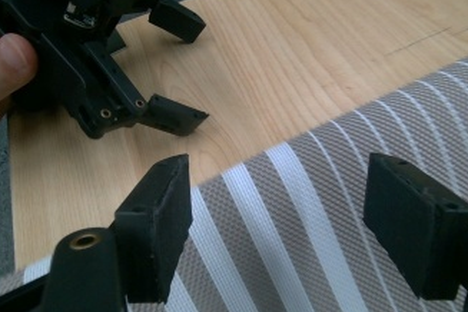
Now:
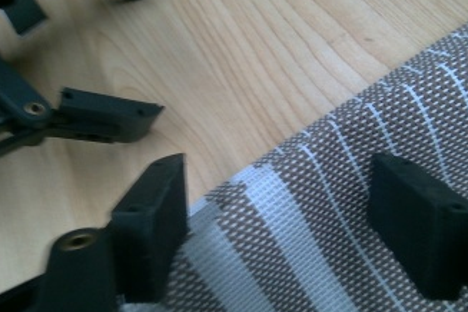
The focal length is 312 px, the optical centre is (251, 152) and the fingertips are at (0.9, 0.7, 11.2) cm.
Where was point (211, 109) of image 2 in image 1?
[239, 120]
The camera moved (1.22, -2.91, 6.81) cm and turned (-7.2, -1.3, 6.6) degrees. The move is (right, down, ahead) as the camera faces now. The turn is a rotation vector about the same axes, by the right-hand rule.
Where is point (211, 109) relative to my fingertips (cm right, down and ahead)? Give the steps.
Match in image 1: (239, 120)
Lens distortion: small
Without the rotation = (239, 120) rotated by (7.2, 1.3, -6.6) degrees = (240, 81)
Parallax in x = 240 - 211 = 29 px
Pixels from centre = 240 - 251 = -11 px
Depth = (focal length * move right - pixels from centre * move ahead) / parallax = (312 * 1.22 - (-11) * 6.81) / 29 = (380.64 - (-74.91)) / 29 = 455.55 / 29 = 15.7 cm
Right of the camera = (x - centre x) * depth / focal length = (211 - 251) * 15.7 / 312 = -2.0 cm
Down from the camera = (y - centre y) * depth / focal length = (109 - 152) * 15.7 / 312 = -2.2 cm
Offset = (right, down, depth) - fingertips = (-2.0, -2.2, 15.7) - (0.9, 0.7, 11.2) = (-2.9, -2.9, 4.5) cm
Is that point where the fingertips would close? no
